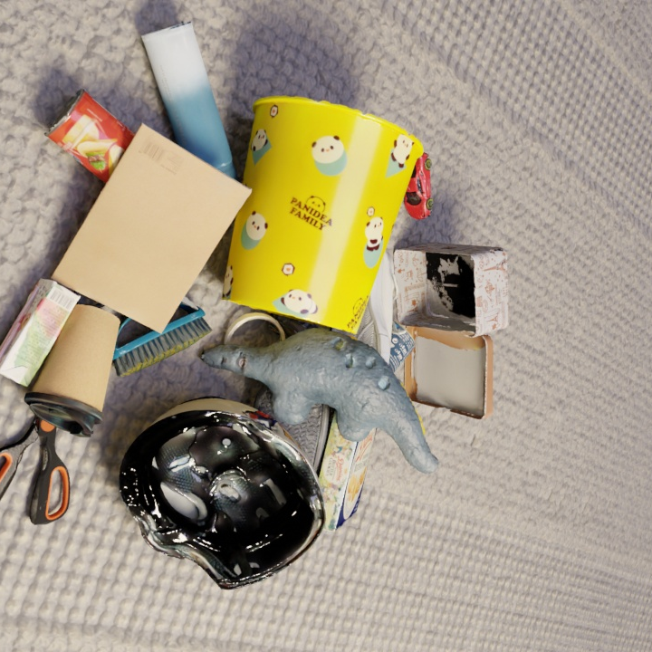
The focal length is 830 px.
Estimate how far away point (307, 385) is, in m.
1.071
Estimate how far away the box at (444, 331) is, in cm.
130.9
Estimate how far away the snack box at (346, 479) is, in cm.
124.1
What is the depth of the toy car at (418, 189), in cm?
130.4
